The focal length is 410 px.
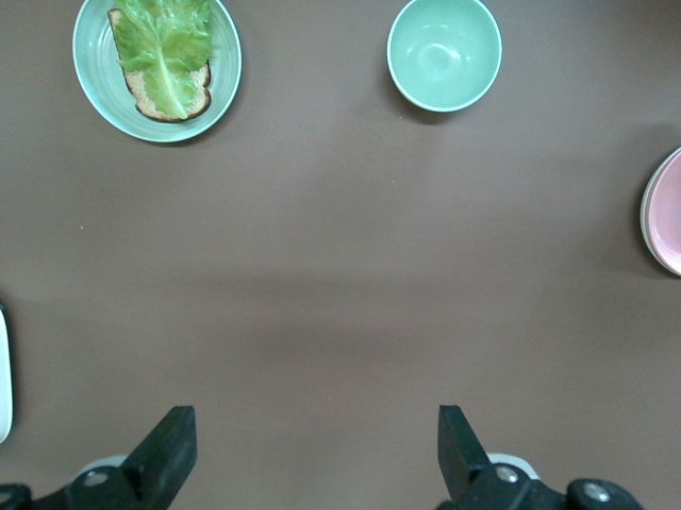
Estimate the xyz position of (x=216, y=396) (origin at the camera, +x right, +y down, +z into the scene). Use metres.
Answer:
(-0.183, 0.197, 0.589)

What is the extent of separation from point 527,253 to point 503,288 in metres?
0.058

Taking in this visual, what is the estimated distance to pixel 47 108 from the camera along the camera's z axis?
52.1 centimetres

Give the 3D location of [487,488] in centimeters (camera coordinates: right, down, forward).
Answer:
(3.5, 5.6, 9.9)

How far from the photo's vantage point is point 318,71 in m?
0.524

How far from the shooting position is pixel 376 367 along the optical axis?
58.8cm

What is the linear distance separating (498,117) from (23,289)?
67.9 cm

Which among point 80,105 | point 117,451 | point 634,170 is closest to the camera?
point 80,105

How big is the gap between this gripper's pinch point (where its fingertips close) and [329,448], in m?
0.494

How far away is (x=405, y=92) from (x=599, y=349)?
1.501ft

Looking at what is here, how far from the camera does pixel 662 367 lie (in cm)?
60.3

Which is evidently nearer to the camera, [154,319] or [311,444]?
[154,319]

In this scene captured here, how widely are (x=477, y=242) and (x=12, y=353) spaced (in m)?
0.664

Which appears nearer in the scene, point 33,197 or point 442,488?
point 33,197

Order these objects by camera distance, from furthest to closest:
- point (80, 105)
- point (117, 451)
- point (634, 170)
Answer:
point (117, 451)
point (634, 170)
point (80, 105)

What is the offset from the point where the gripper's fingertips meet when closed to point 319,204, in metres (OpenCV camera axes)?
(-0.022, -0.136, 0.386)

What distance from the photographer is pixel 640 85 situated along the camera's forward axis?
53.8cm

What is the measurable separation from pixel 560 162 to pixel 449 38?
8.62 inches

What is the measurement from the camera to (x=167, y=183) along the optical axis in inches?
21.26

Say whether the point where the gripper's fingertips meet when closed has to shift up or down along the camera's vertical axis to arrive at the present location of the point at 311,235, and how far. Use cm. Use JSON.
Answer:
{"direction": "up", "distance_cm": 9.5}

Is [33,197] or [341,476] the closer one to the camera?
[33,197]

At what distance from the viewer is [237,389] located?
0.588 metres

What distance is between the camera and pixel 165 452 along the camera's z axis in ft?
0.410

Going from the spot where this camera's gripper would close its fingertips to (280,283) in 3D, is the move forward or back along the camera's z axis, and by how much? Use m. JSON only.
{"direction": "forward", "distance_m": 0.401}

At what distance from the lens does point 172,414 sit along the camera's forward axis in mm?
140

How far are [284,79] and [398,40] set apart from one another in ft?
0.487

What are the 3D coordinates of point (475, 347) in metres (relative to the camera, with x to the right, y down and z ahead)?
(0.188, 0.127, 0.589)
